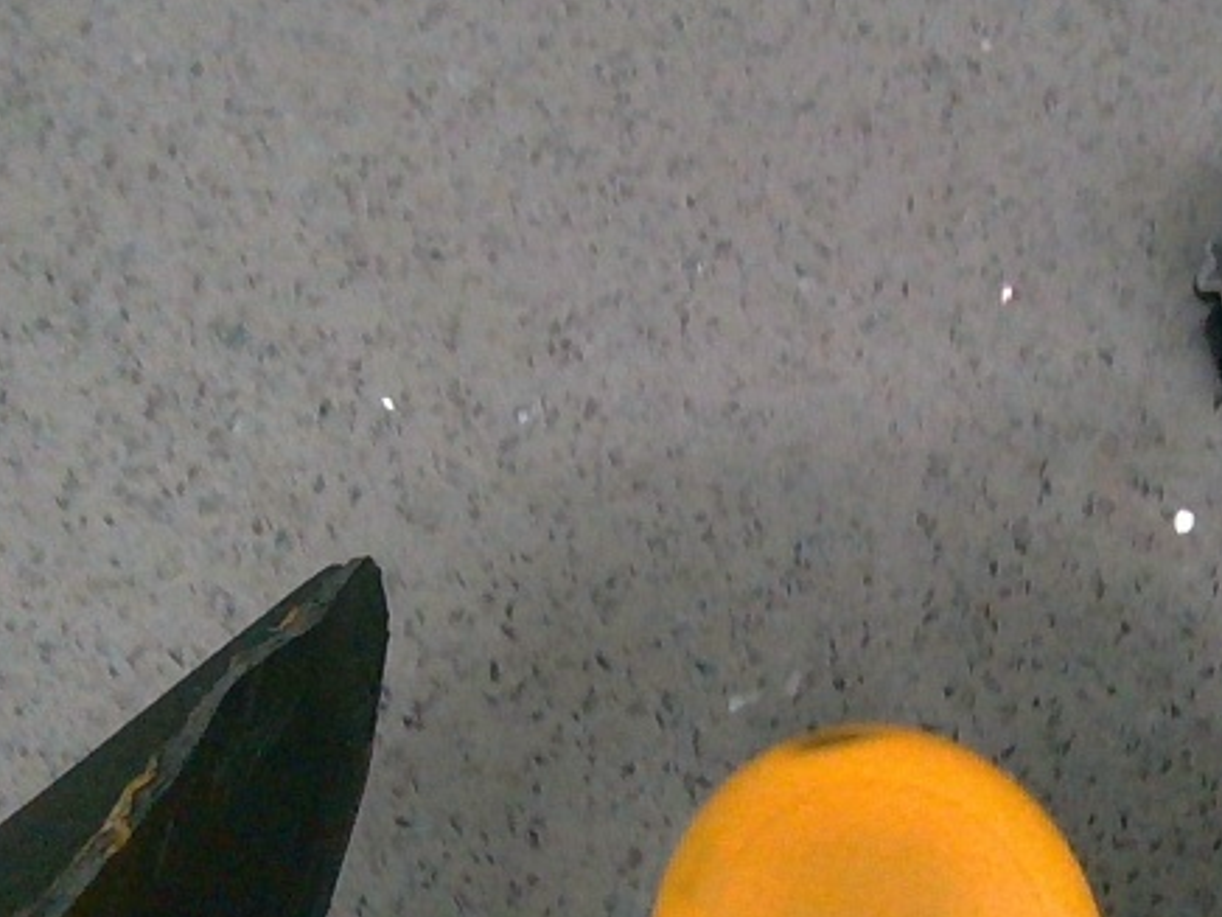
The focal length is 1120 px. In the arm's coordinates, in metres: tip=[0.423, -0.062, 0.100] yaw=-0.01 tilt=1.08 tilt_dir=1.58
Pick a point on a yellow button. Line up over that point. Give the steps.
Yellow button: pixel (870, 867)
Going straight down, the gripper lands at: (792, 759)
Offset right in the image ≈ 0.002 m
Offset up in the image ≈ -0.024 m
Image right, in the arm's axes = (cos(yaw), sin(yaw)) = (cos(-0.01), sin(-0.01)) = (1.000, -0.010)
Image up, in the arm's axes = (-sin(yaw), cos(yaw)) = (0.010, 1.000)
Move = offset right · image right + offset up · image up = 0.002 · (1.000, -0.010) + (-0.024) · (0.010, 1.000) = (0.002, -0.024) m
Target = tip + move = (0.423, -0.062) + (0.002, -0.024) = (0.425, -0.086) m
Length of the move = √(0.002² + (-0.024)²) = 0.024 m
Lined up before the move (within 0.02 m)? 0.024 ≥ 0.02, so no
